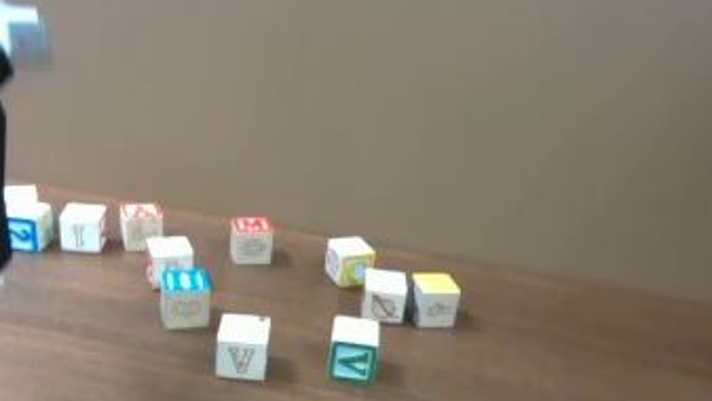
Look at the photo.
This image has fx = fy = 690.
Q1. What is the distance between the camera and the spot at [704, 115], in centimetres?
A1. 56.7 cm, roughly.

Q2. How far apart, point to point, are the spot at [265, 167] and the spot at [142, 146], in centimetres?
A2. Looks like 11.8 cm.

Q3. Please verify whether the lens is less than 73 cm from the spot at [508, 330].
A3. yes

